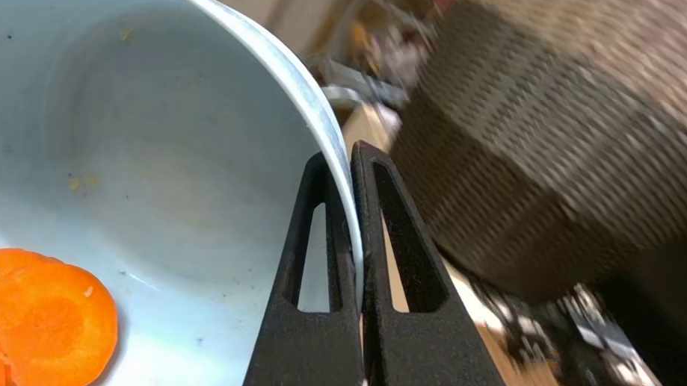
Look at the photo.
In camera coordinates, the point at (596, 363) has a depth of 0.558 meters.
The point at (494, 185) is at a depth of 0.568 meters.
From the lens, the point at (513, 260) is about 0.586 meters away.
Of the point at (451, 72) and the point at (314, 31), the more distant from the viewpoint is the point at (314, 31).
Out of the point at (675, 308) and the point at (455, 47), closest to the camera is the point at (455, 47).
